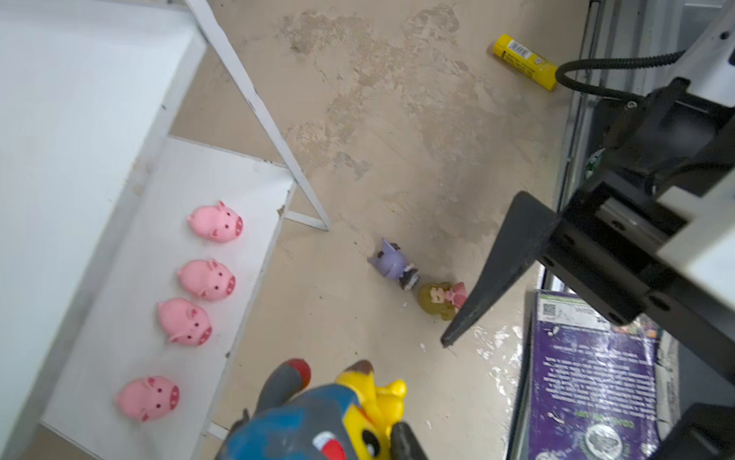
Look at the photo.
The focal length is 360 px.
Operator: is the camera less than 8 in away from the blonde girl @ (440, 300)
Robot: No
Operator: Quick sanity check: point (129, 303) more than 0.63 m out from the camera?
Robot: No
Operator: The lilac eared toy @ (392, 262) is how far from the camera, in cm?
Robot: Maybe 43.9 cm.
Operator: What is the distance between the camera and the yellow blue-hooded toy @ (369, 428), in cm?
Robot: About 8.8 cm.
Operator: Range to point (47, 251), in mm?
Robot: About 150 mm.
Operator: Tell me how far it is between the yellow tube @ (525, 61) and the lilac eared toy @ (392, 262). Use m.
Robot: They're about 0.319 m apart.
